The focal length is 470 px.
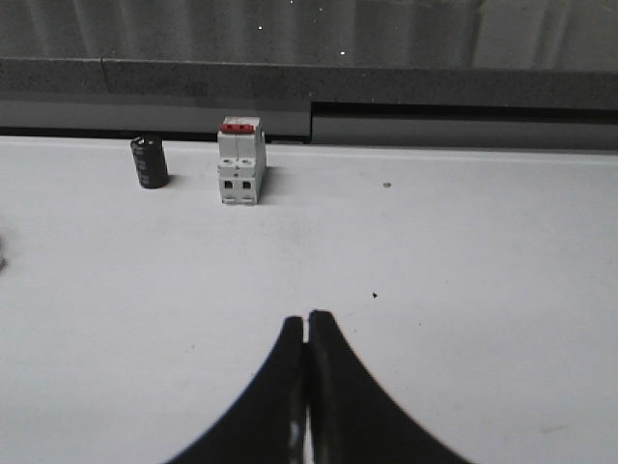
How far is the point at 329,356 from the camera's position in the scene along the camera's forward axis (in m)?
0.091

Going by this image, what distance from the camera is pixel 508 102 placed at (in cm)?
52.1

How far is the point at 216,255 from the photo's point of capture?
15.91 inches

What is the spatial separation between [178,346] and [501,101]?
0.418 metres

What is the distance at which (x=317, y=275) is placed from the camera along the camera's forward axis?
381 mm

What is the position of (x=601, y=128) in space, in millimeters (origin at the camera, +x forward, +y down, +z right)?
(555, -107, 341)

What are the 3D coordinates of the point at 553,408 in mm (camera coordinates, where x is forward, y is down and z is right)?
(283, 110, 146)

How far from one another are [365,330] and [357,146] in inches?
11.59

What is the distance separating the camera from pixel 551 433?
0.885ft

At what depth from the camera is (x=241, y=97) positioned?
53.7 centimetres

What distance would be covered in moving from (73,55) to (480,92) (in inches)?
17.65

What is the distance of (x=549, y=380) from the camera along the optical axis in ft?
0.982

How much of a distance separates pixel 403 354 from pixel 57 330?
239 millimetres

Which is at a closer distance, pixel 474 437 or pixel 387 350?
pixel 474 437

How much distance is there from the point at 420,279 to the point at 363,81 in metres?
0.243

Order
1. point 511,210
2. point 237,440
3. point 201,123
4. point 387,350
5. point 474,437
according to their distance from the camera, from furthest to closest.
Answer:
1. point 201,123
2. point 511,210
3. point 387,350
4. point 474,437
5. point 237,440

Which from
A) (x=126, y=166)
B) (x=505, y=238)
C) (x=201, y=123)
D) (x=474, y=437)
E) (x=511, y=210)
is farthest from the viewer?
(x=201, y=123)

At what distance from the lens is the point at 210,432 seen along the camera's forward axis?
69mm

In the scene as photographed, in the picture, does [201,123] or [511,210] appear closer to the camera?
[511,210]

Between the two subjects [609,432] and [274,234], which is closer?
[609,432]

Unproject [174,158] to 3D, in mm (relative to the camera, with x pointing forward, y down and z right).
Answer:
(552, -73, -152)

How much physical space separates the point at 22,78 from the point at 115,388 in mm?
412

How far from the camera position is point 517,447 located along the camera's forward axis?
0.263 m
